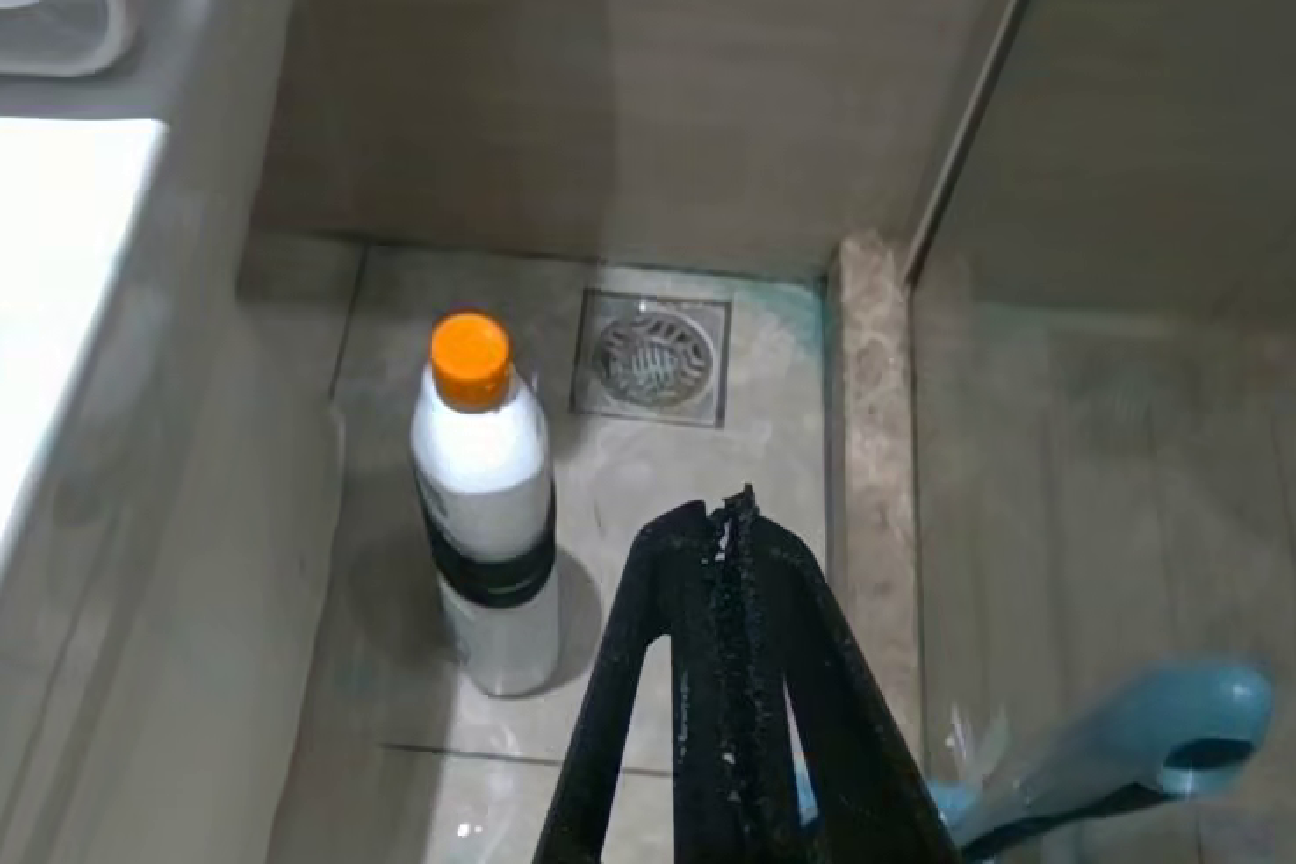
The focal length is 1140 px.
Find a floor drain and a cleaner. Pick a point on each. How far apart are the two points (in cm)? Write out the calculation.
Floor drain: pixel (650, 348), depth ≈ 77.5 cm
Cleaner: pixel (480, 418), depth ≈ 45.4 cm
Offset in the image plane ≈ 12.7 cm
Depth offset = 77.5 - 45.4 = 32.1 cm
Straight-line distance = sqrt(offset in the image plane^2 + depth offset^2) = sqrt(12.7^2 + 32.1^2) = 34.5 cm
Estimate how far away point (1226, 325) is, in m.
0.769
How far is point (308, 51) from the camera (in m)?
0.667
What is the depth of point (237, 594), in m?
0.576
